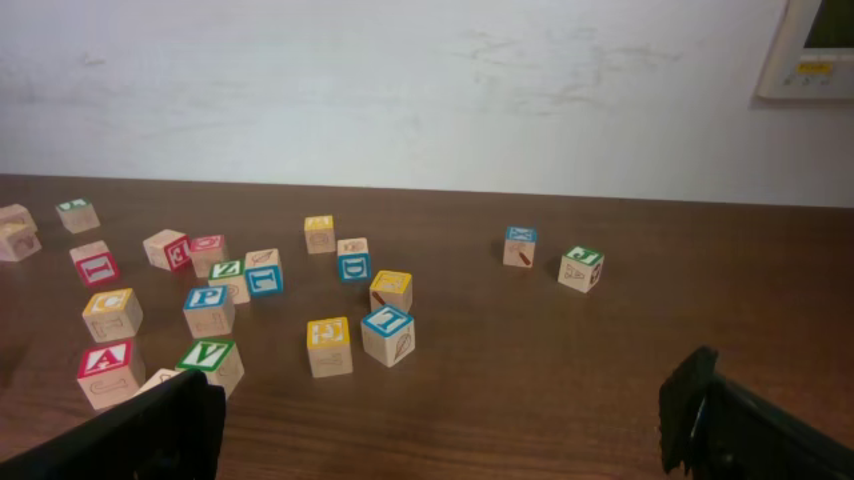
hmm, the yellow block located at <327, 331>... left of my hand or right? left
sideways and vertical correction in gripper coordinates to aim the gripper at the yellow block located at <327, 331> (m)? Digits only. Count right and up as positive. -0.074, -0.131
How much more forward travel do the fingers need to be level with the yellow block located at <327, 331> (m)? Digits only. 0.199
